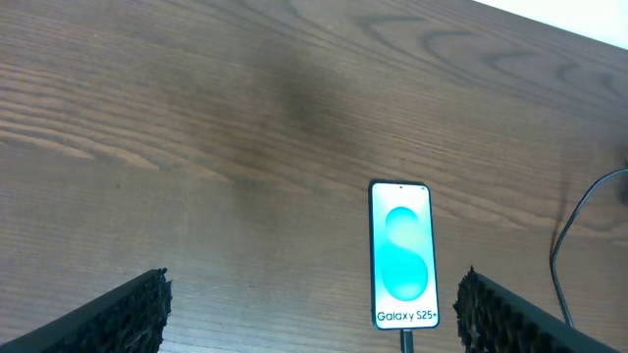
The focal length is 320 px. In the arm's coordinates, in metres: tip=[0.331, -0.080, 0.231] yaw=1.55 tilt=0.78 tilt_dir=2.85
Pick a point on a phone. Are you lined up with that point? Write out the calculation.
Phone: at (404, 290)
Spot straight below the gripper: (253, 276)
Offset right in the image: about 0.160 m
Offset up in the image: about -0.014 m
Image right, in the arm's axes = (cos(yaw), sin(yaw)) = (cos(1.55), sin(1.55)) = (0.021, 1.000)
Image up, in the arm's axes = (-sin(yaw), cos(yaw)) = (-1.000, 0.021)
Move = offset right * image right + offset up * image up = 0.160 * (0.021, 1.000) + (-0.014) * (-1.000, 0.021) = (0.017, 0.160) m
Target = tip + move = (0.331, -0.080) + (0.017, 0.160) = (0.348, 0.080) m
Length of the move = sqrt(0.017^2 + 0.160^2) = 0.161 m
Lined up (within 0.02 m)? 0.161 >= 0.02, so no
